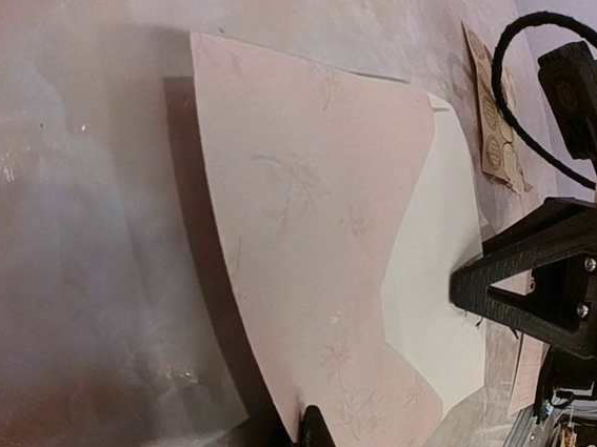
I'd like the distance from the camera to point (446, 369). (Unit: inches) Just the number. 6.2
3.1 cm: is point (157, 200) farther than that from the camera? yes
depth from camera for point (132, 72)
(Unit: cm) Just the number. 7.1
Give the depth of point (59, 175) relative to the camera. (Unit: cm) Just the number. 6.0
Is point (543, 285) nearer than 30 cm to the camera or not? yes
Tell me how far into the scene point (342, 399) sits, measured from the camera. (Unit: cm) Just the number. 10.7
